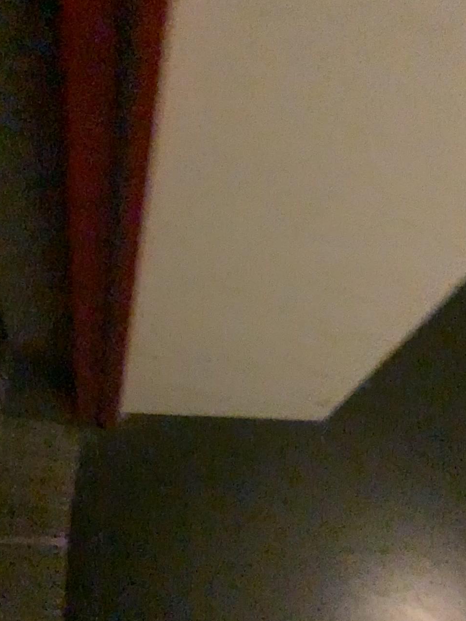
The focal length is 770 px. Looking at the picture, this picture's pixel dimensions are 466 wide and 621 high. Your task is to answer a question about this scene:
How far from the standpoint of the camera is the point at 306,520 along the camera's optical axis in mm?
1112

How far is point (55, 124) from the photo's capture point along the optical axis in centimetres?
61

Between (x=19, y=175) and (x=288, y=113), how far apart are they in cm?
26

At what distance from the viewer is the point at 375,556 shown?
1.11 metres

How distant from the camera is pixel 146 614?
1023 mm

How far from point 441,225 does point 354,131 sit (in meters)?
0.15

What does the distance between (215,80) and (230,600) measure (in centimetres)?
78

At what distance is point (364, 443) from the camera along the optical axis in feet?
3.84

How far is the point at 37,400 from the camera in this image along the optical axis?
111cm

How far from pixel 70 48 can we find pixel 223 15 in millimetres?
118

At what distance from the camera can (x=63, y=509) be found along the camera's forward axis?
106 centimetres

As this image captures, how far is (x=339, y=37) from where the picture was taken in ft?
1.46

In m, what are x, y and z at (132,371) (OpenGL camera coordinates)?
(-0.13, -0.08, -0.98)

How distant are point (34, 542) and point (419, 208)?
72 centimetres

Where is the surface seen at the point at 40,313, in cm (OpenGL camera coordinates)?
(-21, 0, -85)

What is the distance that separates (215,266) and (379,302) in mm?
182

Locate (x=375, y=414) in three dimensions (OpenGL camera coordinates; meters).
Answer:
(0.22, -0.16, -1.19)

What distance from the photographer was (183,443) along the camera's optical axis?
1.13 m
